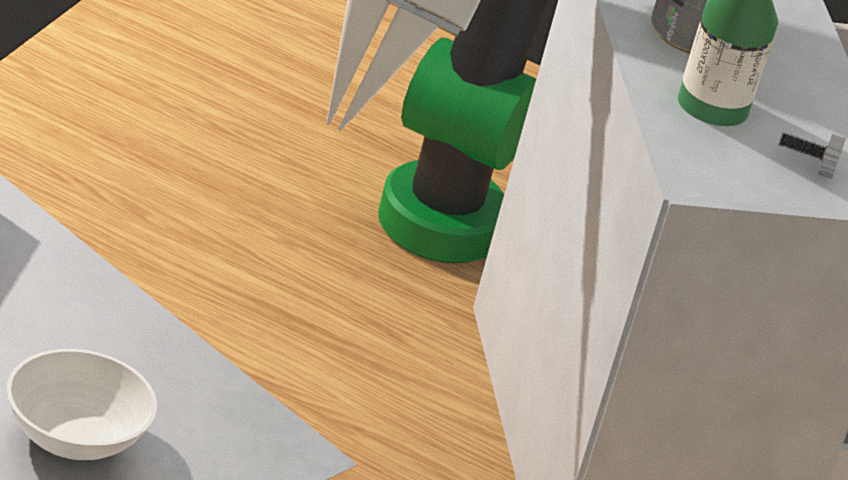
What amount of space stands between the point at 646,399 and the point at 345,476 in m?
0.27

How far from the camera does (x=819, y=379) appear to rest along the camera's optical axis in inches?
92.90

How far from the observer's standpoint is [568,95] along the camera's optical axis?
2.49 metres

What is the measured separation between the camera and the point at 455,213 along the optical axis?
2.74 m

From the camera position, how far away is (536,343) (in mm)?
2519

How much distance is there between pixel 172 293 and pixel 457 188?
252 millimetres

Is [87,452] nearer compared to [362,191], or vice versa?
[87,452]

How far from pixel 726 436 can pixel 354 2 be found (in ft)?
1.32

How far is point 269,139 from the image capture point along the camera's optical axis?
2.84 m

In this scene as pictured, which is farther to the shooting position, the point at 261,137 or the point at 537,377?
the point at 261,137

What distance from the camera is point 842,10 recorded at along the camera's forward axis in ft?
15.07

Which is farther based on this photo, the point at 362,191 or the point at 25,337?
the point at 362,191

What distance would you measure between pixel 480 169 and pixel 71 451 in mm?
471

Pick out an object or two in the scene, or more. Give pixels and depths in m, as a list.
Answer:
- bolt [817,151]: 2.310 m

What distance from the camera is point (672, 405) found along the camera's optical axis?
235.5 cm

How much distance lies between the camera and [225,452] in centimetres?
249.3

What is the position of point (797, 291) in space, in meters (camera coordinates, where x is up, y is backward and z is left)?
(-0.035, -2.310, -0.252)

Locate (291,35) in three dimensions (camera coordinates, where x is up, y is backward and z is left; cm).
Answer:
(17.8, -297.4, 11.5)
